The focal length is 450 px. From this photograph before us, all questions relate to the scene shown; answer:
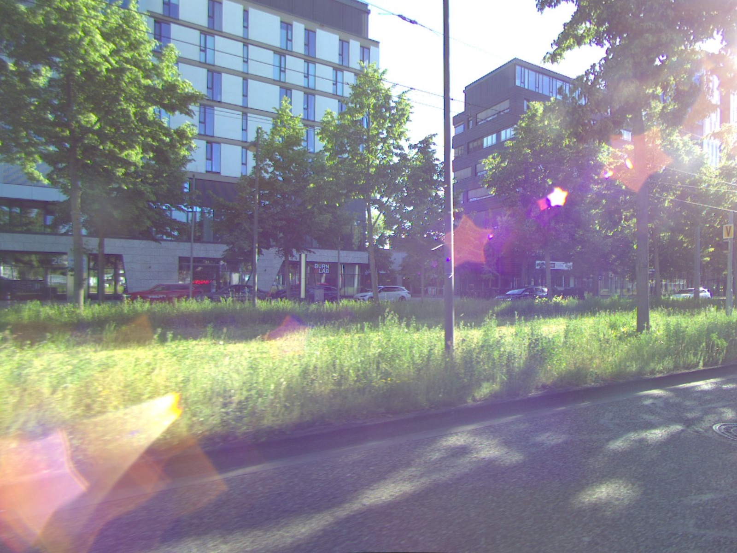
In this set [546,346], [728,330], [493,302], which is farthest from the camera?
[493,302]

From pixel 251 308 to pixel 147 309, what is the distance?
9.20 feet

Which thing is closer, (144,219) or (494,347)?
(494,347)

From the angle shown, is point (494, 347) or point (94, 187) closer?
point (494, 347)

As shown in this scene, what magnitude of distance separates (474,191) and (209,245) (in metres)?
36.6

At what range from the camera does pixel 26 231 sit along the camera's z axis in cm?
3404

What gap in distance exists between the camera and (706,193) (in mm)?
27402

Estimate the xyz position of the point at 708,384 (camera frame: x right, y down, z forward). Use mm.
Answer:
(4919, 1490, 6207)

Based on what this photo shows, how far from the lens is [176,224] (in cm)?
2665

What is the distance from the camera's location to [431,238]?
31296mm

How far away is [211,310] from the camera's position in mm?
13660

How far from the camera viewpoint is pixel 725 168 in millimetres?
31020

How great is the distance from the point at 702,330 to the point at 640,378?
3253 millimetres

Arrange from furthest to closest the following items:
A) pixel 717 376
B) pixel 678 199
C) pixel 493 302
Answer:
pixel 678 199, pixel 493 302, pixel 717 376

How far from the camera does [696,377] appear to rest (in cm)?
656

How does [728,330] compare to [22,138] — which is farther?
[22,138]

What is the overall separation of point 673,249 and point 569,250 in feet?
55.2

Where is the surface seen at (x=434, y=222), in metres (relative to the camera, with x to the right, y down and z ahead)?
(4.47, -3.47, 30.31)

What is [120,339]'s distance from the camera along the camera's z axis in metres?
9.19

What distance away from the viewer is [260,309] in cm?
1441

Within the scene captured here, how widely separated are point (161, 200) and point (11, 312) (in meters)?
13.7

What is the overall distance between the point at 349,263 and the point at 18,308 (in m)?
34.2

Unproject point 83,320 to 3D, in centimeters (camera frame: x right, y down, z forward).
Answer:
(-729, 107, 1220)
